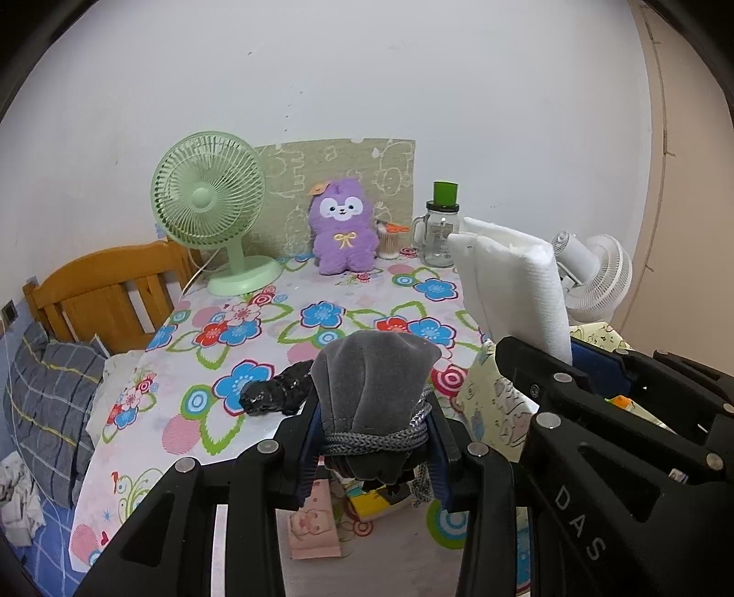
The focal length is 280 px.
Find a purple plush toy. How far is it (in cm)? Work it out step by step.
Location: (340, 216)
Edges: (313, 230), (373, 222)
Apparent size = sqrt((373 - 313)^2 + (230 - 222)^2) = 61 px
Real size ≈ 12.9 cm
Distance from the camera = focal length * real size / apparent size = 280 * 12.9 / 61 = 59.2 cm
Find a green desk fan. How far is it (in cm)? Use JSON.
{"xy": [207, 189], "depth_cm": 36.1}
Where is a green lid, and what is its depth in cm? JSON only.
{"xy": [444, 191], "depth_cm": 52.3}
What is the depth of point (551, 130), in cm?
55.8
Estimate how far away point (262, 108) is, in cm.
47.1
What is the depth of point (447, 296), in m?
0.499
